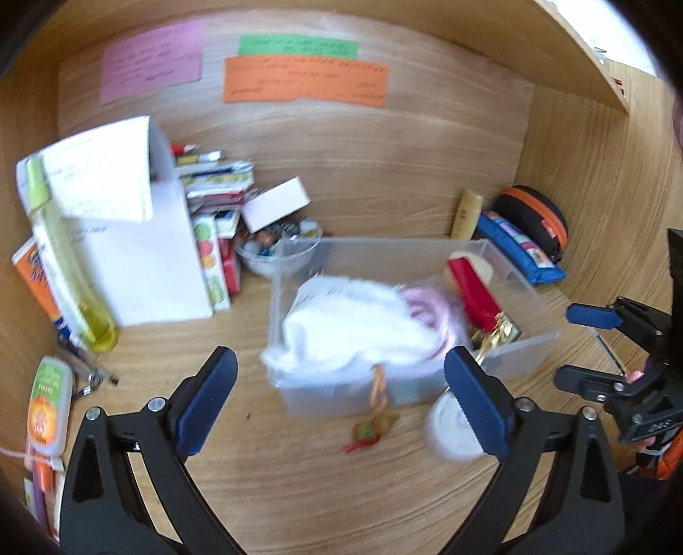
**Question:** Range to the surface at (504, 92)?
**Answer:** 12.2 inches

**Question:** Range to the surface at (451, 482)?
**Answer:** 5.7 inches

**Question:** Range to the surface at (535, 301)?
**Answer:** 8.5 inches

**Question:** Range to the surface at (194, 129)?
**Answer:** 9.7 inches

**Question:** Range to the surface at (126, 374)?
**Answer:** 7.2 inches

